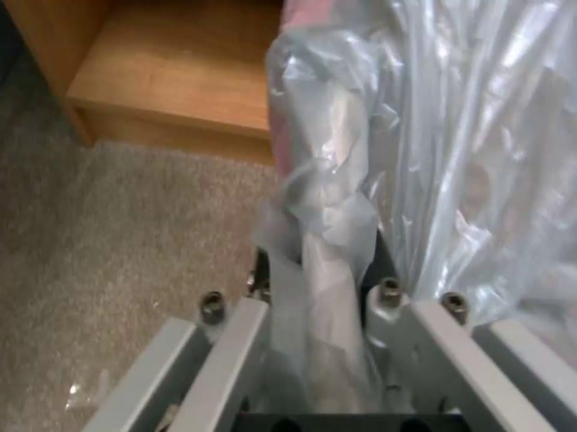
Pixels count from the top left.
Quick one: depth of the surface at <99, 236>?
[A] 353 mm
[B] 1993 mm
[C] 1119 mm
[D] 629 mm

A

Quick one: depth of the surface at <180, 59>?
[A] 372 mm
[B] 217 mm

A

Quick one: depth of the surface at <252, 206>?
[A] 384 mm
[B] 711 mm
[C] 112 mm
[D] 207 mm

A

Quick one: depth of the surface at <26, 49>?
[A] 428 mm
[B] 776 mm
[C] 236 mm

A

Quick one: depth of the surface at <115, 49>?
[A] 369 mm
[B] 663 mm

A

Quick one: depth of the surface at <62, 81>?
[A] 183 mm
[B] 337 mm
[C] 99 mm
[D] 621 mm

B

